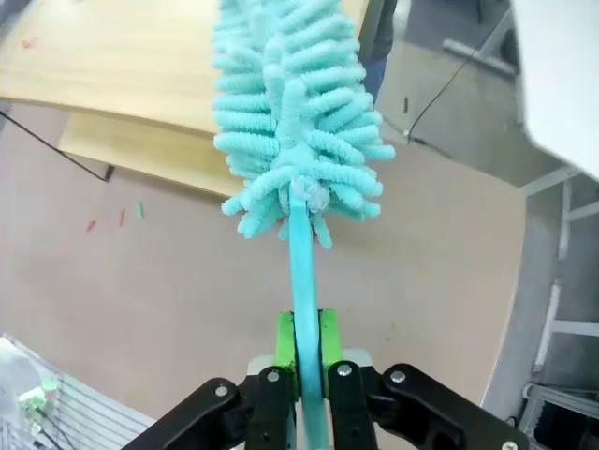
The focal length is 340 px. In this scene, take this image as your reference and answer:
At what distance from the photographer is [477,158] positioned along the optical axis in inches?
51.41

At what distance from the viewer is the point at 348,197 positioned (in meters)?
0.144

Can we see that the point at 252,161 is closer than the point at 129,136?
Yes

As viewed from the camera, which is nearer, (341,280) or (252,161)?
(252,161)

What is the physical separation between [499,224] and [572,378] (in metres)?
1.341

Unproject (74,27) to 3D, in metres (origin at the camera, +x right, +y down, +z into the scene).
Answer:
(-0.216, -0.205, 0.241)

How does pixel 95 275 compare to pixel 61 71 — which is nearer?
pixel 61 71

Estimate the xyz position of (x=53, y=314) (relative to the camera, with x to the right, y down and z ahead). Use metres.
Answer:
(-0.472, 0.155, 0.544)

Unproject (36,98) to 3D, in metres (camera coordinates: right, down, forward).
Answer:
(-0.242, -0.128, 0.237)

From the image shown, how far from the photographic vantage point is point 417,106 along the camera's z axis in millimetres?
1367

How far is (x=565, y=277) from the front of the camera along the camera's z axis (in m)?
1.196

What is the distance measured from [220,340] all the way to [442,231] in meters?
0.394

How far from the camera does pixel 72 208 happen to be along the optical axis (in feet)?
1.839

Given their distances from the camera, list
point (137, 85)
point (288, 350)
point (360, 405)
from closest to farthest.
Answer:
point (360, 405), point (288, 350), point (137, 85)

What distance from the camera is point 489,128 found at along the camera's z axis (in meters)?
1.315

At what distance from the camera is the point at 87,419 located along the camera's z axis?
0.584m

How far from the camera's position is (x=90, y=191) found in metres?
0.561

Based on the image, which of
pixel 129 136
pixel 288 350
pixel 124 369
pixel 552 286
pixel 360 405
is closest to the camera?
pixel 360 405

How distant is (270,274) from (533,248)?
130.8cm

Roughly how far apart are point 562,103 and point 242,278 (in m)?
0.744

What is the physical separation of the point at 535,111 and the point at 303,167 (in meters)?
0.671

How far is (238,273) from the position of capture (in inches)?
20.44

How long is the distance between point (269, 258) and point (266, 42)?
40.2 centimetres
